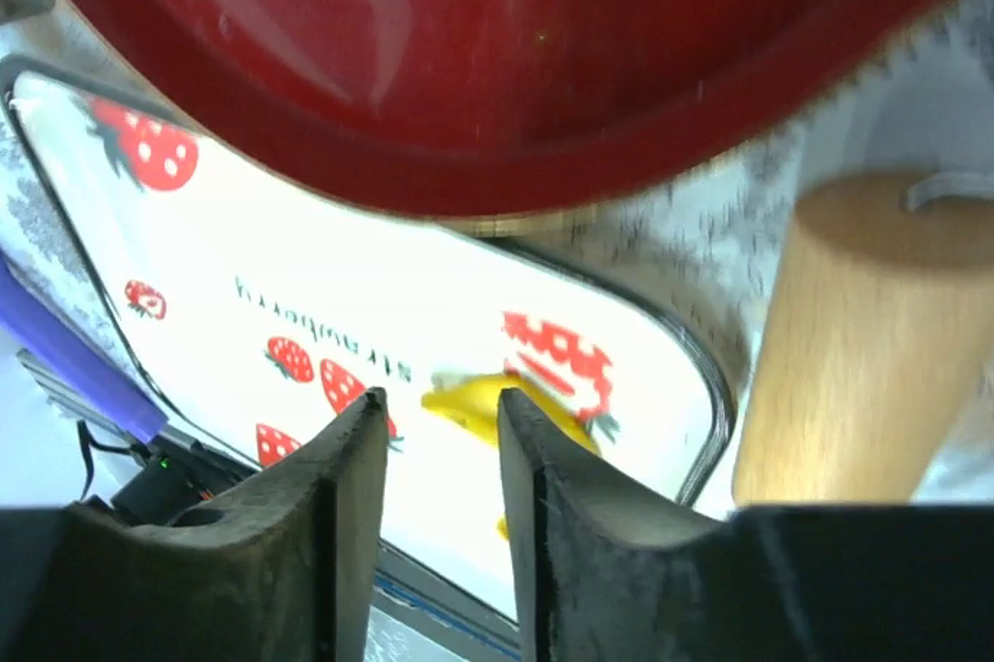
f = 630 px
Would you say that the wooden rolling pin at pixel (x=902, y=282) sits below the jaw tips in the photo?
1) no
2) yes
1) no
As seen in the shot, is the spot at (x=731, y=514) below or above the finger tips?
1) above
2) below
2) below
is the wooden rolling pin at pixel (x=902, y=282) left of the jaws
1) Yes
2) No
2) No
